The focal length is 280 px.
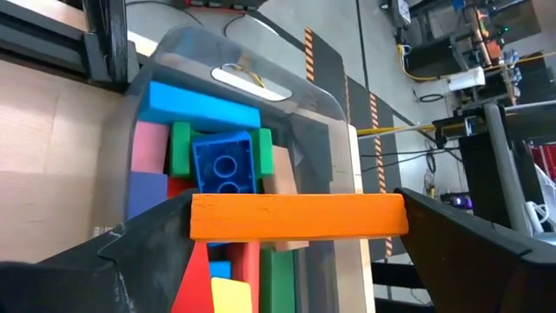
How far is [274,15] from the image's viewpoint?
1.757 meters

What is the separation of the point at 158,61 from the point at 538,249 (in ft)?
0.476

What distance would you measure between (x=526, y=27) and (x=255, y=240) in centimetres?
535.1

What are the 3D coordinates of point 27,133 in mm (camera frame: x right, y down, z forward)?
(-119, -10, 134)

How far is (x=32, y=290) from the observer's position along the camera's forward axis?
40mm

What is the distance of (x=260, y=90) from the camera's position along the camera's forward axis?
17.4cm

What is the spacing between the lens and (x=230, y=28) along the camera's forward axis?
144.8 cm

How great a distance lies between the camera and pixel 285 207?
0.090 metres

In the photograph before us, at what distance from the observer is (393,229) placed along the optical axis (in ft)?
0.304

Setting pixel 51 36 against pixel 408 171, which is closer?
pixel 51 36

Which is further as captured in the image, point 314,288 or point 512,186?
point 512,186

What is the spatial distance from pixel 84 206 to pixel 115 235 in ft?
0.322

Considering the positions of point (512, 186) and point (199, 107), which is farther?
point (512, 186)

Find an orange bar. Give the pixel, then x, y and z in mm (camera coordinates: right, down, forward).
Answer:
(299,216), at (7, 20, 90)

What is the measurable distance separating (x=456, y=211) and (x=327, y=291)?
19.5cm

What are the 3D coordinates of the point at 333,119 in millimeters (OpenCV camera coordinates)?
(42, -26, 213)

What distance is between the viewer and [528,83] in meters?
4.228

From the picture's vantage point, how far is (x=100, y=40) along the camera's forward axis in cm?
14.3
